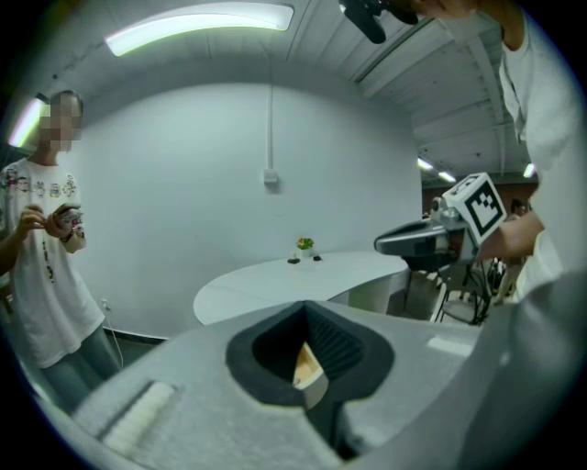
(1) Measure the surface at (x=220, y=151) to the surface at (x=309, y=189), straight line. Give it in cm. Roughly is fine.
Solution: 66
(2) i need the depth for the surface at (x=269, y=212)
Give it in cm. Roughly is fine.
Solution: 90
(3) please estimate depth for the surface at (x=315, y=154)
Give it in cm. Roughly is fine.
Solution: 94
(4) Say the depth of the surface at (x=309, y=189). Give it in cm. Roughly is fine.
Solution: 96
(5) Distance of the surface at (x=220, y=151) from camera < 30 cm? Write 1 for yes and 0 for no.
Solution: 0
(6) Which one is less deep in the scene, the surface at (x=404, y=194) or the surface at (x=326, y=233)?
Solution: surface at (x=326, y=233)
